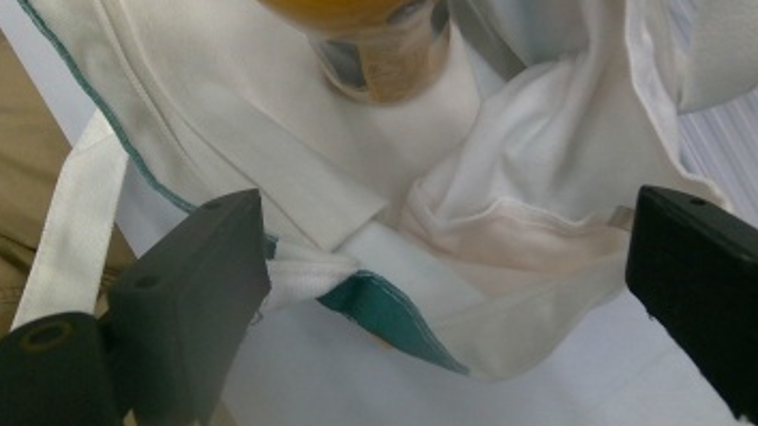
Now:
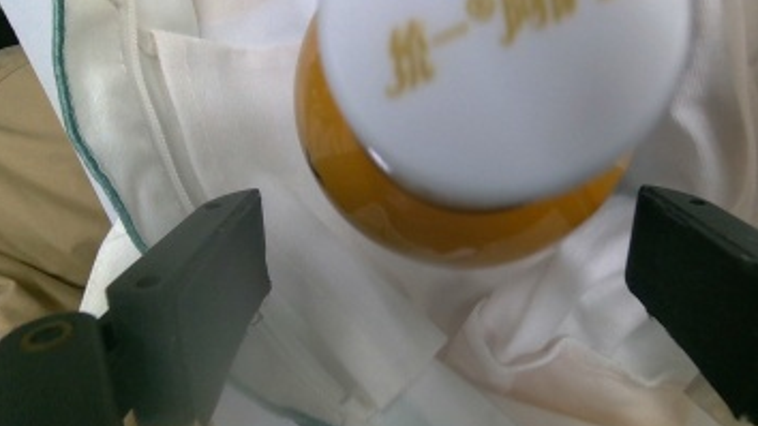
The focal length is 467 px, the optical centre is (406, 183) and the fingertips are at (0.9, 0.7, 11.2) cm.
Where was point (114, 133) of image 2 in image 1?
[62, 6]
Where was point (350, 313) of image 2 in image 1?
[295, 176]
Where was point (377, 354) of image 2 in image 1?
[321, 206]
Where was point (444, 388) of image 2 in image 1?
[391, 246]
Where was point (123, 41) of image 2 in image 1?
out of view
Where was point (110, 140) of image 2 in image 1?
[58, 11]
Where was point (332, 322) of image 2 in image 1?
[280, 182]
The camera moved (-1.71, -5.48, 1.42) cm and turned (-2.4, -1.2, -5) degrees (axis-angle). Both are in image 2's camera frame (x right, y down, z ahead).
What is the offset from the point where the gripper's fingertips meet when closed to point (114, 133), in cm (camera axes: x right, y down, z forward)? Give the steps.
In image 1: (62, 6)
Lens distortion: small
With the camera's turn undone = (62, 6) rotated by (2.4, 1.2, 5) degrees = (88, -43)
Parallax in y = -43 - 133 = -176 px
Pixels from centre = -43 - 183 = -226 px
Depth = (focal length * move down - pixels from centre * move ahead) / parallax = (467 * (-5.48) - (-226) * 1.42) / (-176) = (-2559.16 - (-320.92)) / (-176) = -2238.24 / (-176) = 12.7 cm
Right of the camera = (x - centre x) * depth / focal length = (114 - 406) * 12.7 / 467 = -7.9 cm
Down from the camera = (y - centre y) * depth / focal length = (133 - 183) * 12.7 / 467 = -1.4 cm
From the fingertips = (right, down, depth) - fingertips = (-7.9, -1.4, 12.7) - (0.9, 0.7, 11.2) = (-8.8, -2.1, 1.5) cm
Between the fingers? no
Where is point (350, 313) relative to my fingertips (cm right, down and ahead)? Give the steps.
In image 1: (295, 176)
Lens distortion: small
With the camera's turn undone = (295, 176) rotated by (2.4, 1.2, 5) degrees = (307, 147)
Parallax in y = 147 - 313 = -166 px
Pixels from centre = 147 - 183 = -36 px
Depth = (focal length * move down - pixels from centre * move ahead) / parallax = (467 * (-5.48) - (-36) * 1.42) / (-166) = (-2559.16 - (-51.12)) / (-166) = -2508.04 / (-166) = 15.1 cm
Right of the camera = (x - centre x) * depth / focal length = (350 - 406) * 15.1 / 467 = -1.8 cm
Down from the camera = (y - centre y) * depth / focal length = (313 - 183) * 15.1 / 467 = 4.2 cm
From the fingertips = (right, down, depth) - fingertips = (-1.8, 4.2, 15.1) - (0.9, 0.7, 11.2) = (-2.7, 3.5, 3.9) cm
Between the fingers? no
